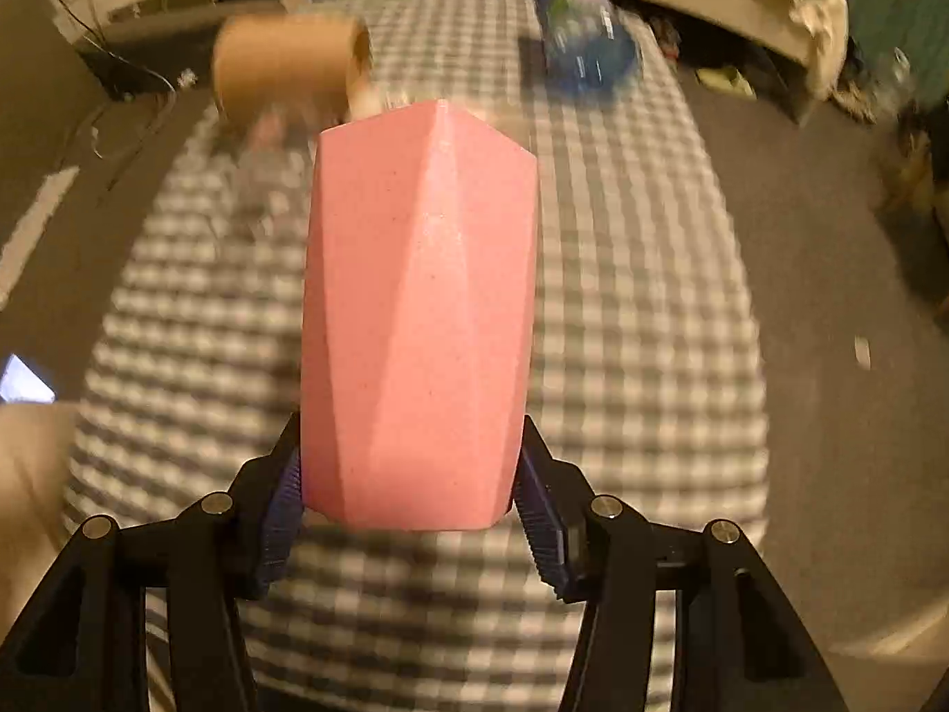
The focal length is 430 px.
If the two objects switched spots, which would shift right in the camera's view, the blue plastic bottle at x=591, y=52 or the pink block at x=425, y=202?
the pink block
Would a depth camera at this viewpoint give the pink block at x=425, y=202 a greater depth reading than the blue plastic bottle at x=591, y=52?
no
